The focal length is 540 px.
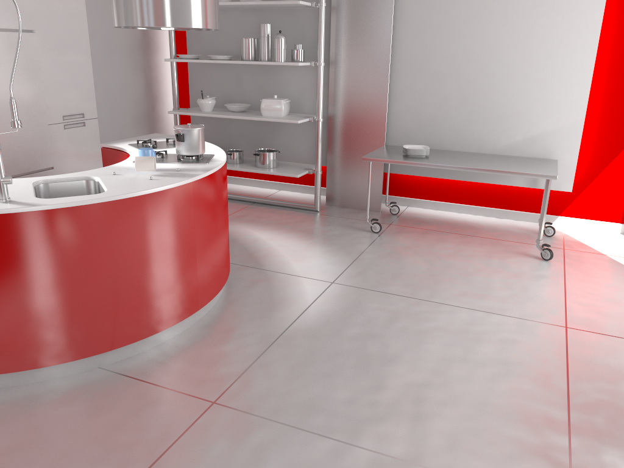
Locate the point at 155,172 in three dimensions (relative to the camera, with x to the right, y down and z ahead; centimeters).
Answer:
(-87, -34, 300)

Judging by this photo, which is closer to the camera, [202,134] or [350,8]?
[202,134]

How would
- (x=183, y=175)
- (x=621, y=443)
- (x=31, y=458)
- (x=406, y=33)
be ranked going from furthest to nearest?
(x=406, y=33) > (x=183, y=175) > (x=621, y=443) > (x=31, y=458)

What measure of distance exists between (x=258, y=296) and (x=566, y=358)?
1856 millimetres

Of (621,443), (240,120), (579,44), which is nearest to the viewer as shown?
(621,443)

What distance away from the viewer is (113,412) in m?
2.40

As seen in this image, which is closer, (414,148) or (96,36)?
(414,148)

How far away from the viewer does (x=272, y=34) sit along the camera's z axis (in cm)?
544

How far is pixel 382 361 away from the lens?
9.32 feet

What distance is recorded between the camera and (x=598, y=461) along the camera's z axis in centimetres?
217

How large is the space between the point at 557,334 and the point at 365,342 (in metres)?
1.14

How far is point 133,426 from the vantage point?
231 cm

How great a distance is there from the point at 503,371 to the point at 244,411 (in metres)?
1.33

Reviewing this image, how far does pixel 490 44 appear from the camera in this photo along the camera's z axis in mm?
4680

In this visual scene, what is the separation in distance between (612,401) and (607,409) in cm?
8

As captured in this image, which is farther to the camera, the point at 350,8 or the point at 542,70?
the point at 350,8

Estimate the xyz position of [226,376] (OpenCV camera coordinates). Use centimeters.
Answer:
(-42, 71, 268)

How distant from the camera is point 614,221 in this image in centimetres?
497

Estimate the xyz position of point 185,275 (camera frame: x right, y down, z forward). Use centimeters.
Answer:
(-70, 23, 298)

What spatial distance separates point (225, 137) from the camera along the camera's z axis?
19.7 ft

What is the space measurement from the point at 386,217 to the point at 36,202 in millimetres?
3504

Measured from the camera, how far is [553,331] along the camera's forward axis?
125 inches

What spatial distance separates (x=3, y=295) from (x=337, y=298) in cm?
193
